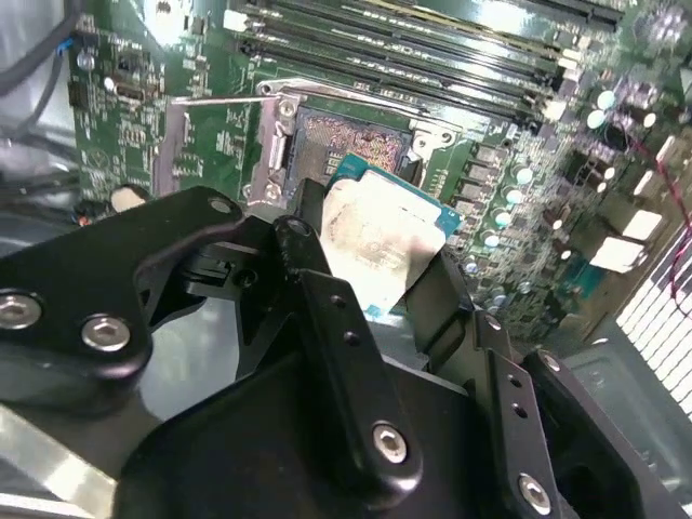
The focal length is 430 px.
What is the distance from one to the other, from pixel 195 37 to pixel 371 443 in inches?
8.04

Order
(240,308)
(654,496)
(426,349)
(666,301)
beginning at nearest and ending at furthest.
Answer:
1. (654,496)
2. (240,308)
3. (426,349)
4. (666,301)

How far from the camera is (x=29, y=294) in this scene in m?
0.062

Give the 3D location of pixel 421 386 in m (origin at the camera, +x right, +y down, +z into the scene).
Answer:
(0.016, 0.028, 0.091)

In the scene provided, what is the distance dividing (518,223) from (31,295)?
0.237 metres

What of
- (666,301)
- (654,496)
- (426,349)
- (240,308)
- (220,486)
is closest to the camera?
(220,486)

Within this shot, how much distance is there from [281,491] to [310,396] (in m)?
0.018

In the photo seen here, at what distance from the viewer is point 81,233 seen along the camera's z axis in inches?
3.06

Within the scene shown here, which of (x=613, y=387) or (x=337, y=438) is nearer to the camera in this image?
(x=337, y=438)

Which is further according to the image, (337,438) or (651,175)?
(651,175)

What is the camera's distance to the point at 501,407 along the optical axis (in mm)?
85

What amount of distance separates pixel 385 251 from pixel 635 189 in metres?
0.155

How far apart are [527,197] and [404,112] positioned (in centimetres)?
8.5

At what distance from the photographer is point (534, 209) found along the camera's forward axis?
0.242m

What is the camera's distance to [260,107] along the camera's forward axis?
21.8cm

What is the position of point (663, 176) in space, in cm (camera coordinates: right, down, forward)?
(16.0, -4.0, 21.2)

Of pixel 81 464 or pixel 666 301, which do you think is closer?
pixel 81 464

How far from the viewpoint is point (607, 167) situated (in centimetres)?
21.8

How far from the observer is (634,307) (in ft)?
0.735

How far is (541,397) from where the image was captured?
0.359ft

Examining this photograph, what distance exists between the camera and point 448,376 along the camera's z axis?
116mm

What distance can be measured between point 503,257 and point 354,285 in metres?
0.141

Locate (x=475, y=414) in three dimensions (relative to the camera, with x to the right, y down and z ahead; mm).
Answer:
(28, 34, 90)
